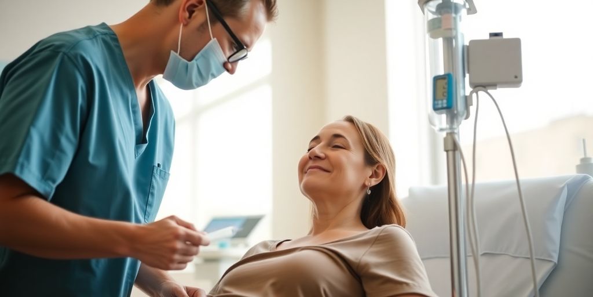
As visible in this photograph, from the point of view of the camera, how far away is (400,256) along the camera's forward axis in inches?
54.6

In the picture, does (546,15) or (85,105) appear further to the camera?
(546,15)

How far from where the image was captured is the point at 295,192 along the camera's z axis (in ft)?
11.5

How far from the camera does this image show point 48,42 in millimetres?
1122

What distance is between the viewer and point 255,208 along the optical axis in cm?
340

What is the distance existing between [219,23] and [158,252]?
0.55 m

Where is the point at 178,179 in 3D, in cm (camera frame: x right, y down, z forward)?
(-64, 17, 325)

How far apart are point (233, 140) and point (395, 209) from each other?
1.75 m

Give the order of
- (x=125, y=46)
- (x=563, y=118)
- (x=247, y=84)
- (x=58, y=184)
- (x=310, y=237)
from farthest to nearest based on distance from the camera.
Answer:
(x=247, y=84)
(x=563, y=118)
(x=310, y=237)
(x=125, y=46)
(x=58, y=184)

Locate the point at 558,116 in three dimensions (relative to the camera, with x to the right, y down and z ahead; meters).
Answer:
(1.10, -0.13, 2.49)

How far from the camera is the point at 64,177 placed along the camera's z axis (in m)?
1.11

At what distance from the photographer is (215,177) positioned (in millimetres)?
3344

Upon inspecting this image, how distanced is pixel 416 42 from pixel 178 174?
1471 mm

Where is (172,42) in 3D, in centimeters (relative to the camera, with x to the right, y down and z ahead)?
(-26, -23, 127)

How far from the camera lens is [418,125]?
3.12 meters

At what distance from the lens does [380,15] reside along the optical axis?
310 centimetres

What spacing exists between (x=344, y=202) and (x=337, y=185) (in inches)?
2.7

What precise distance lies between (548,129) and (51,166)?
2121 millimetres

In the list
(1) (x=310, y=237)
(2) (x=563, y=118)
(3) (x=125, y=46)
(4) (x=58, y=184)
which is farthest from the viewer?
(2) (x=563, y=118)

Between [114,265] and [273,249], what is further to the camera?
[273,249]

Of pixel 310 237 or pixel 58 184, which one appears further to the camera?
pixel 310 237

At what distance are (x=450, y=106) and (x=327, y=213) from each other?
2.10 feet

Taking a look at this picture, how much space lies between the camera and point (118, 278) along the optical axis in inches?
48.4
